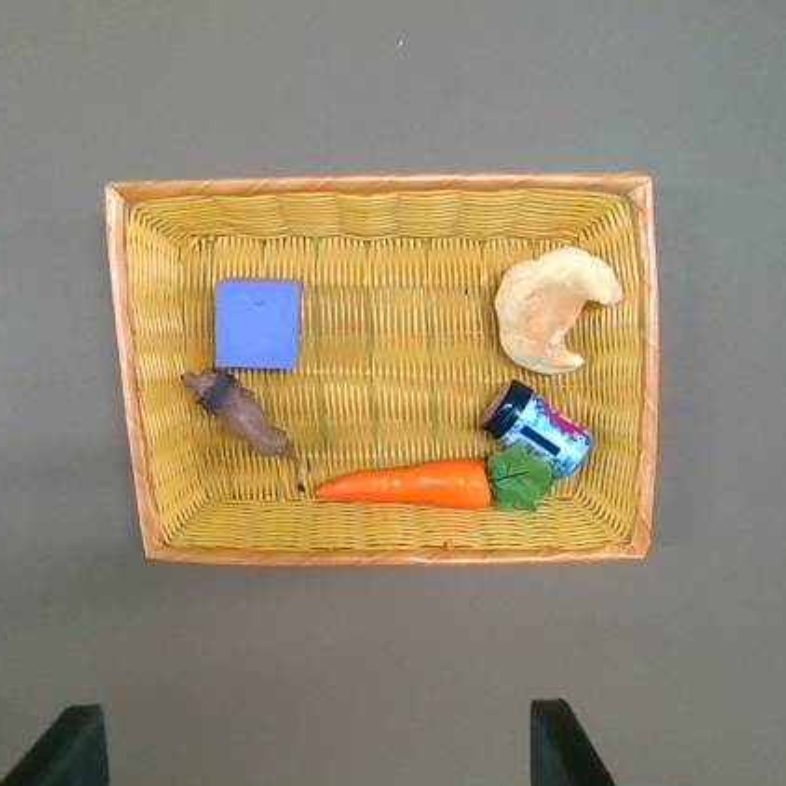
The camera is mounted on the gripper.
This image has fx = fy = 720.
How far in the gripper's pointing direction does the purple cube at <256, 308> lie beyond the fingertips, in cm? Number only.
38.1
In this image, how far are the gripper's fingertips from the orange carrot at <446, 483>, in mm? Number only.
420
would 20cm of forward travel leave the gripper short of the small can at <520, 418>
Yes.
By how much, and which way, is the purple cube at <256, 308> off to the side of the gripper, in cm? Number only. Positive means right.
-6.9
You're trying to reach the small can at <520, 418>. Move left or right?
right
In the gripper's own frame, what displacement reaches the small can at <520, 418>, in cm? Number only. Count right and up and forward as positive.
13.0, 3.9, 39.5
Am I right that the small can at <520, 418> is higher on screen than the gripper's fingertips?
Yes.
